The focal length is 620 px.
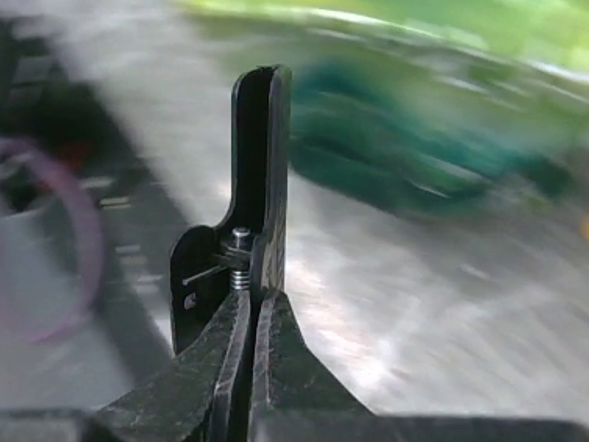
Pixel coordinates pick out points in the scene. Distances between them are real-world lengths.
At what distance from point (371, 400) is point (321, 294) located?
0.081 metres

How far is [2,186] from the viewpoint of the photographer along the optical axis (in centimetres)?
57.3

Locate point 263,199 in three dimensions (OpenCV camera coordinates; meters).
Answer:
(-0.008, -0.005, 0.149)

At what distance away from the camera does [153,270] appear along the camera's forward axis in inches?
19.51

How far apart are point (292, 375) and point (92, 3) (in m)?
0.591

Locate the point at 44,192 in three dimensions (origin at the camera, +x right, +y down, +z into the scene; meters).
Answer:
(-0.229, -0.026, 0.557)

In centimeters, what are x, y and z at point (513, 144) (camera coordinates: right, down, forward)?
(10.0, -3.5, 28.3)

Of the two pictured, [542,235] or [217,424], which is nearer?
[217,424]

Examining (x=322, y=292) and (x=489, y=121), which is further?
(x=322, y=292)

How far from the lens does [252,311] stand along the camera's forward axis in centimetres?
12.6

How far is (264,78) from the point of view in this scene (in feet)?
0.483

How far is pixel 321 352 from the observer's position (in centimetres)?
43.1

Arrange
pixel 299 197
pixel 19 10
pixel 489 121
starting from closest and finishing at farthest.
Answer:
pixel 489 121, pixel 299 197, pixel 19 10

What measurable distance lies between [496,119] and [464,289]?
0.160 metres

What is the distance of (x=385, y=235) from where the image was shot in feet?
1.420

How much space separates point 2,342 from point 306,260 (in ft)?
0.969

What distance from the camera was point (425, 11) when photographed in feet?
0.826

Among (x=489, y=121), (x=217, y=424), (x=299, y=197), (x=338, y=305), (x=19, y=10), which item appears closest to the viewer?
(x=217, y=424)

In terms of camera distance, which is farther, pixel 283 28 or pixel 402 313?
pixel 402 313

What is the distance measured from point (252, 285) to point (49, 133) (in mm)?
439

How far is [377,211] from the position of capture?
0.439 metres

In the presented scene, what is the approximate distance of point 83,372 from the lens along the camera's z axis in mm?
498

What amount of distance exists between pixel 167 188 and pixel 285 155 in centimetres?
37.2
